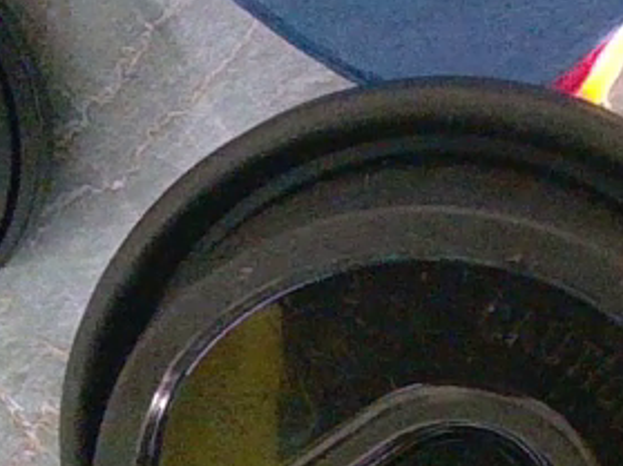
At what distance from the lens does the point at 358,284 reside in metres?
0.085

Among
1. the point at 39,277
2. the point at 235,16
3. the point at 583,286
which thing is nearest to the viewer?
the point at 583,286

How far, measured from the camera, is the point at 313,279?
0.083 metres

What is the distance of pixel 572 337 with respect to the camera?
0.268 ft

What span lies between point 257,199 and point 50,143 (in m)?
0.119

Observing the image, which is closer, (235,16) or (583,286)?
(583,286)

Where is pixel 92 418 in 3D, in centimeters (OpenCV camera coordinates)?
(-2.5, 2.1, 10.3)

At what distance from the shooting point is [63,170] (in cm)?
22.0

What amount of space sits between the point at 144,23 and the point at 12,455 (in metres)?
0.120

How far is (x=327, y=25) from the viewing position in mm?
125

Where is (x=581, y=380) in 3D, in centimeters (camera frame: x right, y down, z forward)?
(2.6, 1.4, 8.3)

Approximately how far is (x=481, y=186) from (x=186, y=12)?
0.136 meters

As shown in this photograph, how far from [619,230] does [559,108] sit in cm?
1.5

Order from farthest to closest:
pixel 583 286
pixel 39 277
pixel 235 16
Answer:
pixel 39 277, pixel 235 16, pixel 583 286

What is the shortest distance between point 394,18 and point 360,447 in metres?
0.064

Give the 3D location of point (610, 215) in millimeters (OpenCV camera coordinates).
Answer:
(30, -2, 84)

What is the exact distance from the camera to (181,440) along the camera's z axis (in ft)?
0.304

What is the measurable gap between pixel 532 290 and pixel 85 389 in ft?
0.172

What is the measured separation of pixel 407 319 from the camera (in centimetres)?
8.5

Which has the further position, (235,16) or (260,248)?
(235,16)

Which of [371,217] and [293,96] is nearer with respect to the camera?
[371,217]

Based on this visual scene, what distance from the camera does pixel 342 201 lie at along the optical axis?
8.4cm

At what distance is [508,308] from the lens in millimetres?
83
